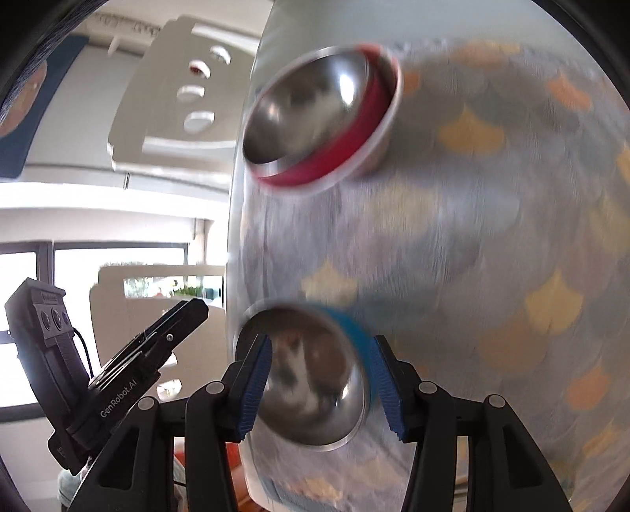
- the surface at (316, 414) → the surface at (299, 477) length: 173 millimeters.
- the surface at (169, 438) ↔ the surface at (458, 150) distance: 238 millimeters.
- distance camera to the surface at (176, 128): 276 millimeters.
